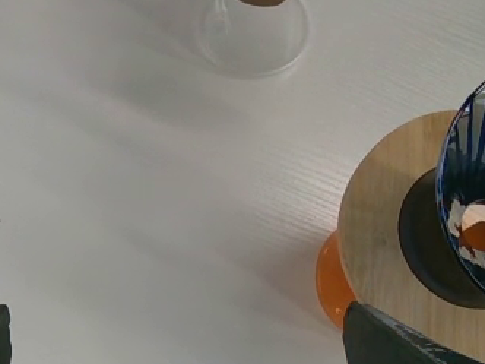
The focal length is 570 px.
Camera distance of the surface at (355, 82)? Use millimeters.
About 447 millimeters.

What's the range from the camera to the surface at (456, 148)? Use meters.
About 0.224 meters.

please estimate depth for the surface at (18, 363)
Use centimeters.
About 36.3 centimeters.

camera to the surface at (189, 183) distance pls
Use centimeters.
About 41.2 centimeters.

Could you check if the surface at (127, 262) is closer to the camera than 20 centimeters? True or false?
False.

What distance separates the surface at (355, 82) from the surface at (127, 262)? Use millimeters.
About 215 millimeters.

